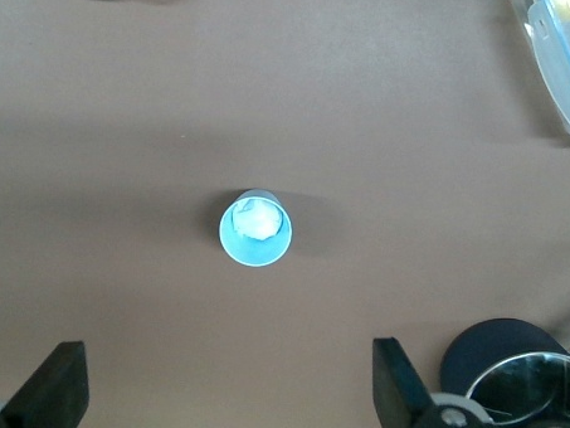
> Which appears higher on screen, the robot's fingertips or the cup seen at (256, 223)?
the cup seen at (256, 223)
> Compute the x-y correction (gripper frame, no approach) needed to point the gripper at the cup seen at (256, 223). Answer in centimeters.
0.6 right, then 5.3 down
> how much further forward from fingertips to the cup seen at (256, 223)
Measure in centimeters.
41.1
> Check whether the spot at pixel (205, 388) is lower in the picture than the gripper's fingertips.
yes
